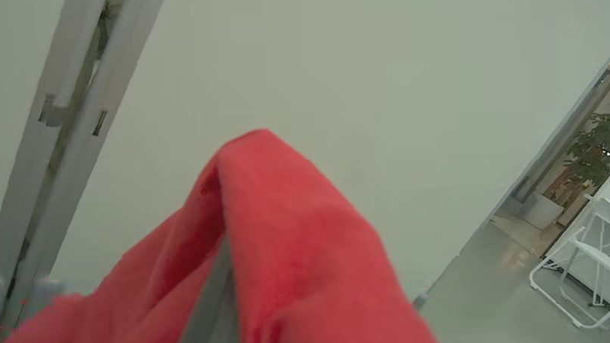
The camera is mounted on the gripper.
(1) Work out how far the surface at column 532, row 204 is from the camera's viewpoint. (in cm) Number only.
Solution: 390.1
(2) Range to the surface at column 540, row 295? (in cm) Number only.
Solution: 228.9
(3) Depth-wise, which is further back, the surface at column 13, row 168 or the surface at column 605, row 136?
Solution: surface at column 605, row 136
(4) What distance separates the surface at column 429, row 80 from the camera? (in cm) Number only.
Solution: 64.4
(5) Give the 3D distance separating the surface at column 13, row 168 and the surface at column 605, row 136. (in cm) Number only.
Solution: 476.7
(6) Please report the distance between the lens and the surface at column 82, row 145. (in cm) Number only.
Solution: 43.1
